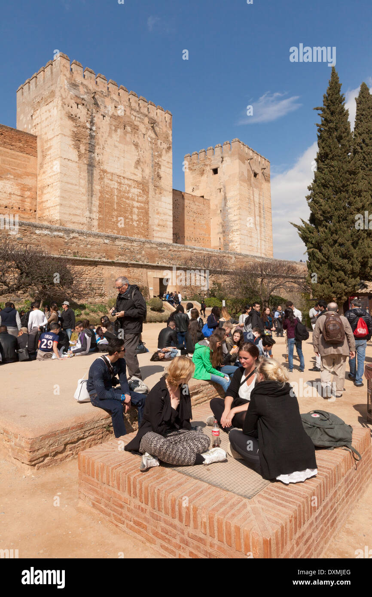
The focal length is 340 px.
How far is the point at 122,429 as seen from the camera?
4.12 m

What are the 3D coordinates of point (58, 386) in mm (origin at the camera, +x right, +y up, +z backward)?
(-1975, -1358, -5285)

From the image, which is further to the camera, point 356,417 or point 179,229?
point 179,229

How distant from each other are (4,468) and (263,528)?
2.92 metres

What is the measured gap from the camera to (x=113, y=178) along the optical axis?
22.4m

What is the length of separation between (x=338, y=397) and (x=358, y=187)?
13.2 m

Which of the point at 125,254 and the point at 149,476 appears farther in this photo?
the point at 125,254

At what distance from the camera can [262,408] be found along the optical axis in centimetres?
269

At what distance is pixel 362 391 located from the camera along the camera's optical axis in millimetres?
6574

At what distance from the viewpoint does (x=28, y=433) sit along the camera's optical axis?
3520 mm

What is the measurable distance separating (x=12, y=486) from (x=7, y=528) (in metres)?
0.70

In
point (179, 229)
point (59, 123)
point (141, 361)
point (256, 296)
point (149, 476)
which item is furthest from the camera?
point (179, 229)

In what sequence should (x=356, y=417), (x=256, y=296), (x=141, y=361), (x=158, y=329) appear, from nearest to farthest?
(x=356, y=417) → (x=141, y=361) → (x=158, y=329) → (x=256, y=296)

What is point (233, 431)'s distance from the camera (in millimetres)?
3105

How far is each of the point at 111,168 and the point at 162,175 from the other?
4612 mm

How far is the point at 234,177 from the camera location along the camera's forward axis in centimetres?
3219

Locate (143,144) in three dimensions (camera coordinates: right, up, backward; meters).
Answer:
(-2.99, 10.90, -24.14)

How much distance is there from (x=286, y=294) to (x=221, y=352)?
2477 cm

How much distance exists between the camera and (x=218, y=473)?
281 cm

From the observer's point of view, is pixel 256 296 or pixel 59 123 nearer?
pixel 59 123

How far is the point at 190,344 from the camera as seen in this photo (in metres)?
8.20

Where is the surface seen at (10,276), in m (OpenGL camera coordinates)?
(-7.27, 0.90, -14.13)

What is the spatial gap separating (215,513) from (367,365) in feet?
12.5
